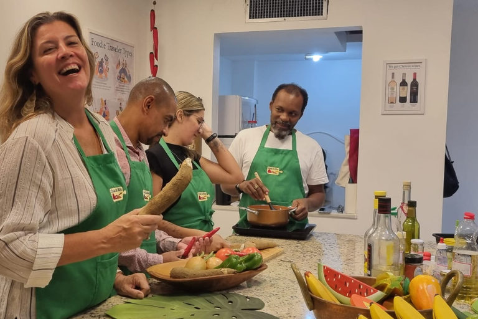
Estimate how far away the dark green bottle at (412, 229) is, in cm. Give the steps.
Edge pixels: (414, 200), (406, 252)
True size ≈ 19.6 cm
Size in the image = √((414 - 406)² + (252 - 200)²) = 53 px
Focal length ≈ 430 px
Distance = focal length × true size / size in the image = 430 × 19.6 / 53 = 159.0 cm
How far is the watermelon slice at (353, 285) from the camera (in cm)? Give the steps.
Edge pixels: (317, 264), (386, 296)
True size ≈ 19.6 cm
Size in the image = √((386 - 317)² + (296 - 264)²) = 76 px
Distance = focal length × true size / size in the image = 430 × 19.6 / 76 = 110.9 cm
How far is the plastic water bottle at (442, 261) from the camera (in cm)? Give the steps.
Edge pixels: (441, 237), (439, 280)
True size ≈ 14.1 cm
Size in the image = √((441 - 439)² + (280 - 237)²) = 43 px
Distance = focal length × true size / size in the image = 430 × 14.1 / 43 = 141.0 cm
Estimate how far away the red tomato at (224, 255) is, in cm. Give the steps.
Edge pixels: (215, 256), (233, 251)
True size ≈ 6.5 cm
Size in the image = √((233 - 215)² + (256 - 251)²) = 19 px
Distance = focal length × true size / size in the image = 430 × 6.5 / 19 = 147.1 cm
